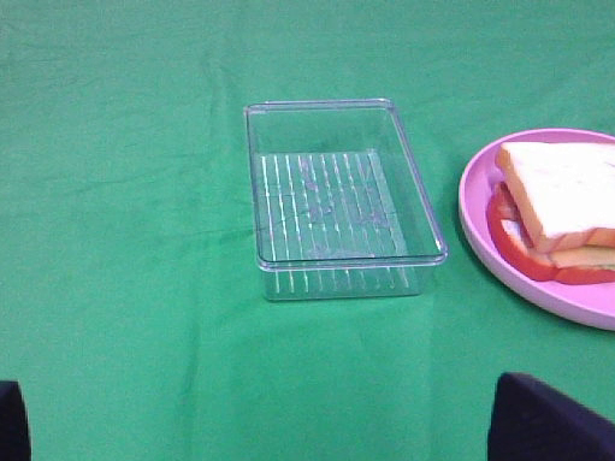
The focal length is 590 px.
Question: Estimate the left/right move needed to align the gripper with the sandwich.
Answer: right: 0.232 meters

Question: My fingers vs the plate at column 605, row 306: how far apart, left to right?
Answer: right: 0.259 meters

